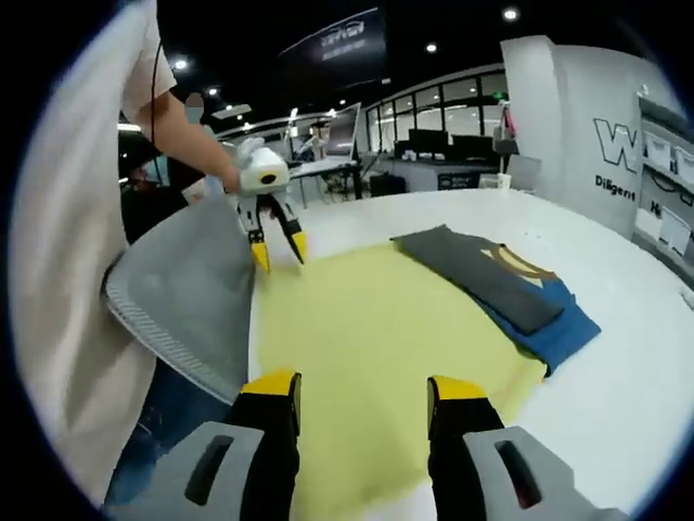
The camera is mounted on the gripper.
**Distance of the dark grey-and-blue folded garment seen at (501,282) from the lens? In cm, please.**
about 28.9 centimetres

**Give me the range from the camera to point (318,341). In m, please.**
about 0.238 metres

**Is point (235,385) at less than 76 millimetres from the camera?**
no

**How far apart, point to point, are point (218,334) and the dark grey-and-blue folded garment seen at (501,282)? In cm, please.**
about 37.3 centimetres

